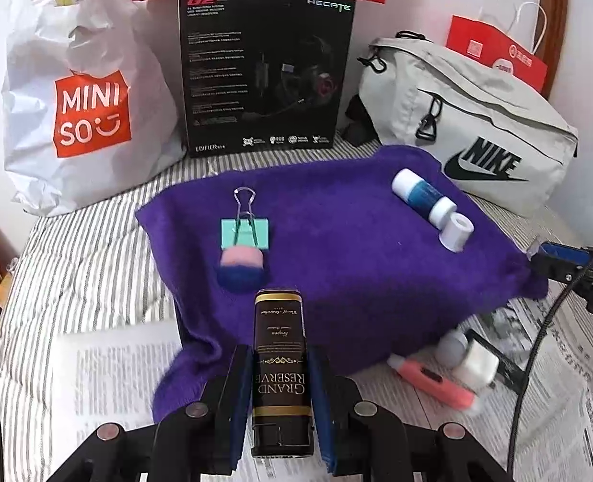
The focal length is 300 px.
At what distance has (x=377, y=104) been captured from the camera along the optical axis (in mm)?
403

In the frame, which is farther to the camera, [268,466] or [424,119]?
[424,119]

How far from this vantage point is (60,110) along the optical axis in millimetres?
205

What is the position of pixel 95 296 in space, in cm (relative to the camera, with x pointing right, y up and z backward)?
(-17.9, -4.5, -21.5)

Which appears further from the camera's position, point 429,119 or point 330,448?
point 429,119

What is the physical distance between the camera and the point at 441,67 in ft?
1.003

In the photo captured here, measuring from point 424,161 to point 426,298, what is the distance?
20.3 centimetres

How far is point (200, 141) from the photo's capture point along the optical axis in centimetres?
36.5

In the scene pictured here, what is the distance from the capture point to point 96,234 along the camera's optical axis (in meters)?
0.269

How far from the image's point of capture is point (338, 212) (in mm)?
310

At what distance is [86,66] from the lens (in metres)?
0.174

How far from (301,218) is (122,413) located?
0.235 m

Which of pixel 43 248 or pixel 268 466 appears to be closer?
pixel 268 466

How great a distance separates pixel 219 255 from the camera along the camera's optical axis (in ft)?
0.825

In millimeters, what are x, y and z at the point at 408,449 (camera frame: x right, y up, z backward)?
(28, -48, -53)

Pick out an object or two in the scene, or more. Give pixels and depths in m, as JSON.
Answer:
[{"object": "binder clip", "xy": [246, 232], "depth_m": 0.256}, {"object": "white cap", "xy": [457, 231], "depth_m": 0.274}, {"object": "purple towel", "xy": [361, 281], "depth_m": 0.245}, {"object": "pink pen", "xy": [433, 380], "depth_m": 0.173}, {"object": "blue bottle", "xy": [422, 195], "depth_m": 0.308}]

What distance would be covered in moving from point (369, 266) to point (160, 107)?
284mm

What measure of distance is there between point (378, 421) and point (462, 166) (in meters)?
0.395
